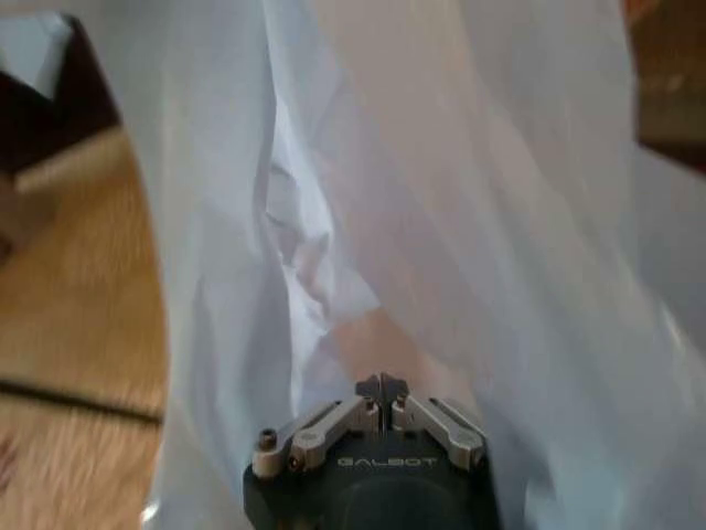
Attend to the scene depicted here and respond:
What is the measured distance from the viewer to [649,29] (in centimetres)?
40.4

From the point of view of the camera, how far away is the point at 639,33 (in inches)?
16.13
